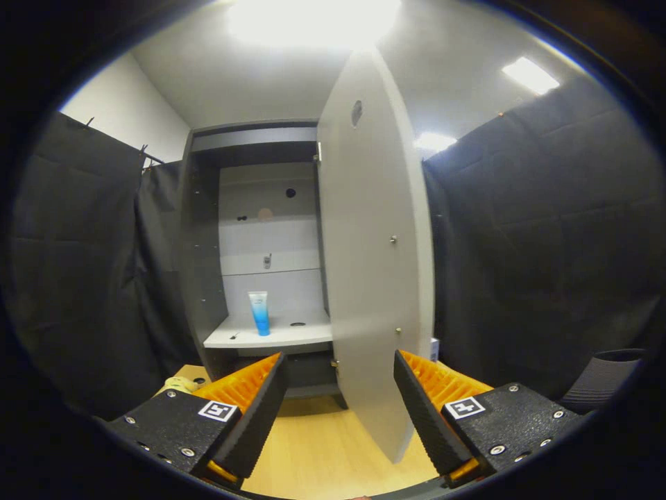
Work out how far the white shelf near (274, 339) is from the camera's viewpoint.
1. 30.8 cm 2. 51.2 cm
2.
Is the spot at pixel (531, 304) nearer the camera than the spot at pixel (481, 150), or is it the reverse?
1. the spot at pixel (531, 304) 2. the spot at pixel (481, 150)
1.
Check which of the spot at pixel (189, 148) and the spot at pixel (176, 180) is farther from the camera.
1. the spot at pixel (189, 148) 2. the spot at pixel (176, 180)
2.
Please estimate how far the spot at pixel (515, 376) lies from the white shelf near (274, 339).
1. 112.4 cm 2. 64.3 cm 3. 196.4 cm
1.
